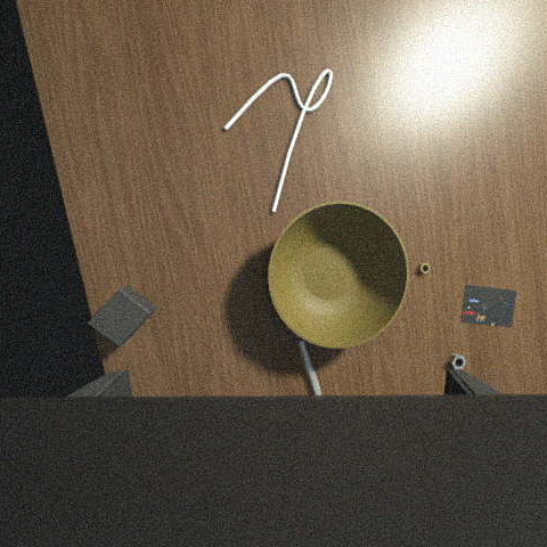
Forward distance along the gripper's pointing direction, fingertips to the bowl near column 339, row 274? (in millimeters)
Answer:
334mm ahead.
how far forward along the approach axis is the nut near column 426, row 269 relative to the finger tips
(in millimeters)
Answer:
361mm more.
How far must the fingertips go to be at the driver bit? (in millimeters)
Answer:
roughly 341mm
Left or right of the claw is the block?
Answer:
Left, no doubt.
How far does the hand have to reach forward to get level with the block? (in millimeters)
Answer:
247mm from the fingertips.
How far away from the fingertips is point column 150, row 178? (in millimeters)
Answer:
Close to 361mm.
